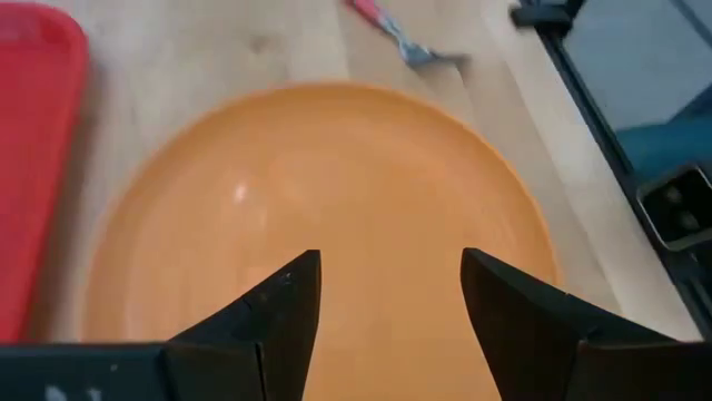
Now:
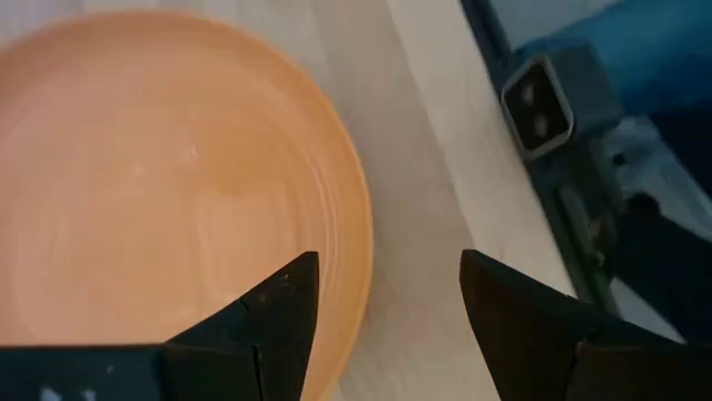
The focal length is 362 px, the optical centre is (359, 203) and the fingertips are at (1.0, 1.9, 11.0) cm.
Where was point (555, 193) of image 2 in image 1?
[689, 283]
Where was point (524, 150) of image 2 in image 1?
[661, 241]
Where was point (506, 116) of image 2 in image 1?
[640, 213]
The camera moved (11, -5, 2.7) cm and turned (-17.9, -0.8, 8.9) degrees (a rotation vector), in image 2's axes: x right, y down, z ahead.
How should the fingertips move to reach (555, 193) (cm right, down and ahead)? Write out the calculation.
Same point in image 1: (689, 283)
Lens distortion: small
Corrected for the turn = (689, 283) rotated by (17.9, 0.8, -8.9) degrees = (699, 116)
Disparity in x = 699 - 555 = 144 px
Pixels from centre = 699 - 359 = 340 px
Depth = (focal length × move right - pixels from centre × move ahead) / disparity = (362 × 11 - 340 × 2.7) / 144 = (3982 - 918) / 144 = 3064 / 144 = 21.3 cm
Right of the camera = (x - centre x) × depth / focal length = (555 - 359) × 21.3 / 362 = 11.5 cm
Down from the camera = (y - centre y) × depth / focal length = (193 - 203) × 21.3 / 362 = -0.6 cm
Offset = (right, down, depth) - fingertips = (11.5, -0.6, 21.3) - (1.0, 1.9, 11.0) = (10.5, -2.5, 10.3) cm
Between the fingers? no
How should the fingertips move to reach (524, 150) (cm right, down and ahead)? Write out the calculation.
Same point in image 1: (661, 241)
Lens distortion: small
Corrected for the turn = (661, 241) rotated by (17.9, 0.8, -8.9) degrees = (675, 76)
Disparity in x = 675 - 524 = 151 px
Pixels from centre = 675 - 359 = 316 px
Depth = (focal length × move right - pixels from centre × move ahead) / disparity = (362 × 11 - 316 × 2.7) / 151 = (3982 - 853.2) / 151 = 3128.8 / 151 = 20.7 cm
Right of the camera = (x - centre x) × depth / focal length = (524 - 359) × 20.7 / 362 = 9.4 cm
Down from the camera = (y - centre y) × depth / focal length = (150 - 203) × 20.7 / 362 = -3.0 cm
Offset = (right, down, depth) - fingertips = (9.4, -3.0, 20.7) - (1.0, 1.9, 11.0) = (8.4, -4.9, 9.7) cm
Between the fingers? no
